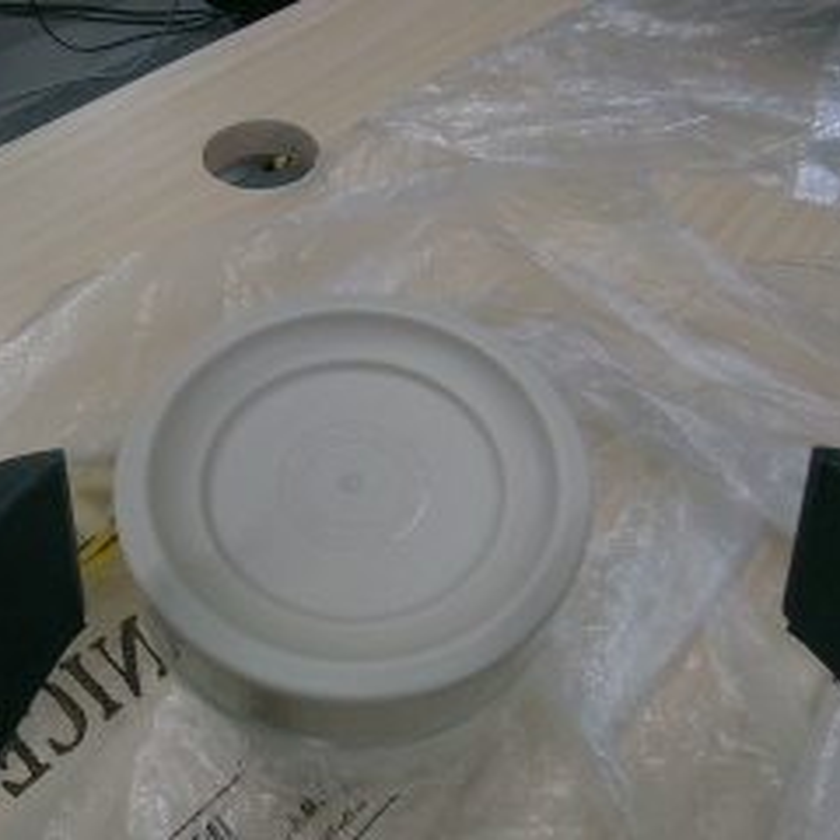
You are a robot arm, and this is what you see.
Please work out how wide the white lid at (x=351, y=498) is. In centimeters, please.
Approximately 8 centimetres.
